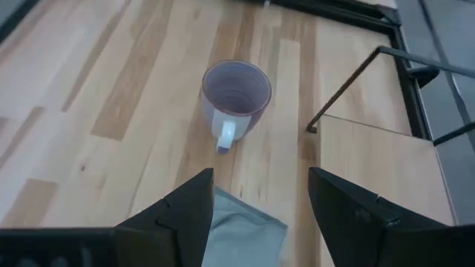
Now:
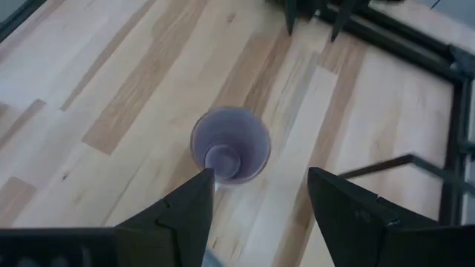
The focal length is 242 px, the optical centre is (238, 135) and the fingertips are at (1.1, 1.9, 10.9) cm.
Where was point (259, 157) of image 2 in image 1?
[262, 100]
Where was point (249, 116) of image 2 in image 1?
[246, 64]
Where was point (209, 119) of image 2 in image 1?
[212, 75]
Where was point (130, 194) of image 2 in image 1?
[151, 170]
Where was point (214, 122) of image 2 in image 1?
[216, 78]
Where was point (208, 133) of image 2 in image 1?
[214, 89]
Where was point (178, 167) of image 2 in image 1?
[189, 137]
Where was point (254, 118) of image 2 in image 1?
[250, 66]
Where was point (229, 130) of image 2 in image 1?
[230, 86]
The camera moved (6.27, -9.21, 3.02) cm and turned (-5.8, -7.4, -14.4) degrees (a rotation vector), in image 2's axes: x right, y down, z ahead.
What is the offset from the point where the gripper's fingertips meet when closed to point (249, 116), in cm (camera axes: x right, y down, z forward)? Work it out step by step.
Same point in image 1: (246, 64)
Lens distortion: small
Corrected for the turn = (246, 64) rotated by (5.8, 7.4, 14.4) degrees = (300, 44)
Shift in y = 44 - 116 = -72 px
Pixels from centre = 44 - 135 = -91 px
Depth = (focal length * move down - pixels from centre * move ahead) / shift = (242 * (-9.21) - (-91) * 3.02) / (-72) = (-2228.82 - (-274.82)) / (-72) = -1954 / (-72) = 27.1 cm
Right of the camera = (x - centre x) * depth / focal length = (249 - 238) * 27.1 / 242 = 1.2 cm
Down from the camera = (y - centre y) * depth / focal length = (116 - 135) * 27.1 / 242 = -2.1 cm
Offset = (right, down, depth) - fingertips = (1.2, -2.1, 27.1) - (1.1, 1.9, 10.9) = (0.1, -4.0, 16.2) cm
Would the fingertips close on that exact spot? no
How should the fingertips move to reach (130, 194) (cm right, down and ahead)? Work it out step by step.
Same point in image 1: (151, 170)
Lens distortion: small
Corrected for the turn = (151, 170) rotated by (5.8, 7.4, 14.4) degrees = (182, 127)
Shift in y = 127 - 194 = -67 px
Pixels from centre = 127 - 135 = -8 px
Depth = (focal length * move down - pixels from centre * move ahead) / shift = (242 * (-9.21) - (-8) * 3.02) / (-67) = (-2228.82 - (-24.16)) / (-67) = -2204.66 / (-67) = 32.9 cm
Right of the camera ≈ -14.8 cm
Down from the camera ≈ 8.2 cm
Offset = (right, down, depth) - fingertips = (-14.8, 8.2, 32.9) - (1.1, 1.9, 10.9) = (-15.9, 6.3, 22.0) cm
Would the fingertips close on that exact spot? no
